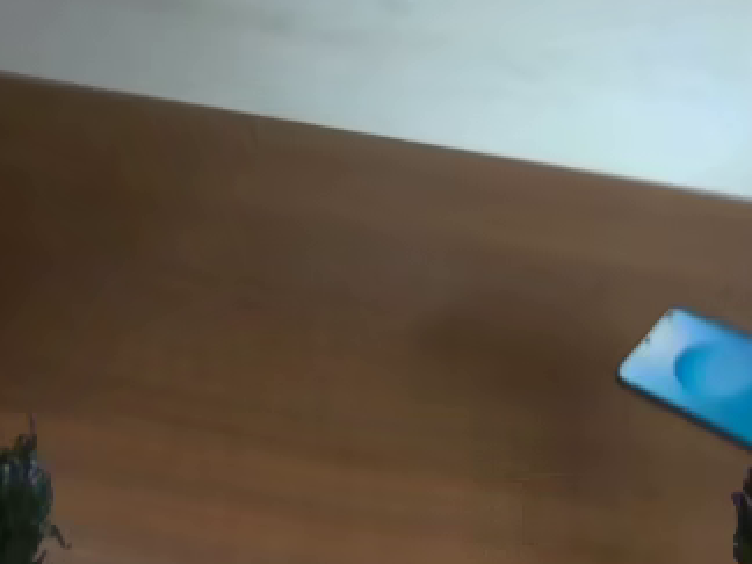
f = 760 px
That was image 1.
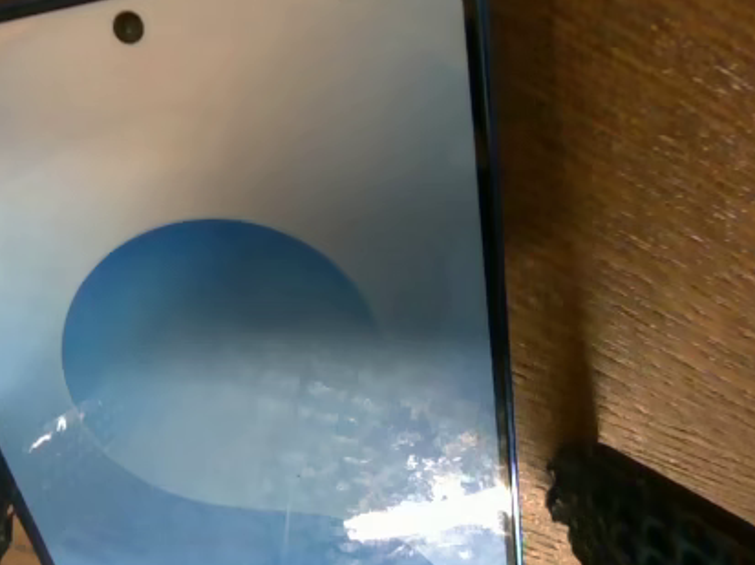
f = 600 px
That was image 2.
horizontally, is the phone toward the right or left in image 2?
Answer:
left
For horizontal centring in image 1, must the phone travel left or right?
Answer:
left
